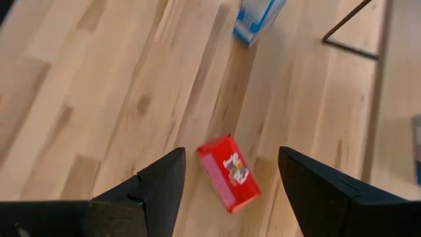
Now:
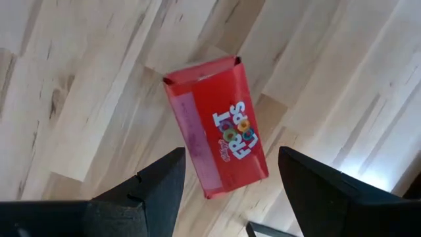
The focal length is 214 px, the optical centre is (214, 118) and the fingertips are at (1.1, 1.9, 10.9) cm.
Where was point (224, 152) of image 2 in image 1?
[232, 180]
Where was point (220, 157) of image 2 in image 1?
[231, 184]
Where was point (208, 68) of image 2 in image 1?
[216, 140]
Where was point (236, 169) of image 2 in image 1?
[241, 190]
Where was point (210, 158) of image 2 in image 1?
[226, 185]
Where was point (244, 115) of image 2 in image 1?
[238, 159]
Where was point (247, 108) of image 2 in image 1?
[239, 156]
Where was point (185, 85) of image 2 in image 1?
[207, 150]
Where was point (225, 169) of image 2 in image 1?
[235, 191]
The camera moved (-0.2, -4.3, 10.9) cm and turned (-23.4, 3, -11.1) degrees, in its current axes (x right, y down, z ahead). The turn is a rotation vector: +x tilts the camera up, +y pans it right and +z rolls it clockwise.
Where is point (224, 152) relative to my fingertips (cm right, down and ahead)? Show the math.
In image 1: (232, 180)
Lens distortion: small
Without the rotation = (232, 180) rotated by (23.4, -3, 11.1) degrees = (217, 92)
Shift in y = 92 - 152 = -60 px
Pixels from centre = 92 - 118 = -26 px
Depth = (focal length · move down - pixels from centre · move ahead) / shift = (214 · (-4.3) - (-26) · 10.9) / (-60) = (-920.2 - (-283.4)) / (-60) = -636.8 / (-60) = 10.6 cm
Right of the camera = (x - centre x) · depth / focal length = (224 - 214) · 10.6 / 214 = 0.5 cm
Down from the camera = (y - centre y) · depth / focal length = (152 - 118) · 10.6 / 214 = 1.7 cm
From the fingertips = (right, down, depth) - fingertips = (0.5, 1.7, 10.6) - (1.1, 1.9, 10.9) = (-0.6, -0.2, -0.3) cm
Between the fingers? yes
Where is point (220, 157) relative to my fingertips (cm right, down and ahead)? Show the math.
In image 1: (231, 184)
Lens distortion: small
Without the rotation = (231, 184) rotated by (23.4, -3, 11.1) degrees = (215, 96)
Shift in y = 96 - 157 = -61 px
Pixels from centre = 96 - 118 = -22 px
Depth = (focal length · move down - pixels from centre · move ahead) / shift = (214 · (-4.3) - (-22) · 10.9) / (-61) = (-920.2 - (-239.8)) / (-61) = -680.4 / (-61) = 11.2 cm
Right of the camera = (x - centre x) · depth / focal length = (220 - 214) · 11.2 / 214 = 0.3 cm
Down from the camera = (y - centre y) · depth / focal length = (157 - 118) · 11.2 / 214 = 2.0 cm
From the fingertips = (right, down, depth) - fingertips = (0.3, 2.0, 11.2) - (1.1, 1.9, 10.9) = (-0.8, 0.1, 0.3) cm
Between the fingers? yes
